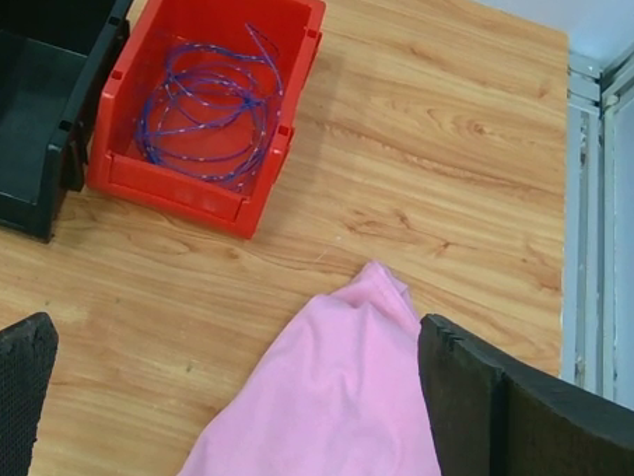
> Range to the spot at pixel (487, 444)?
4.2 inches
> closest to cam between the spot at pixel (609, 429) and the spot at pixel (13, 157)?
the spot at pixel (609, 429)
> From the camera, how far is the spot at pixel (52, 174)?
13.9 inches
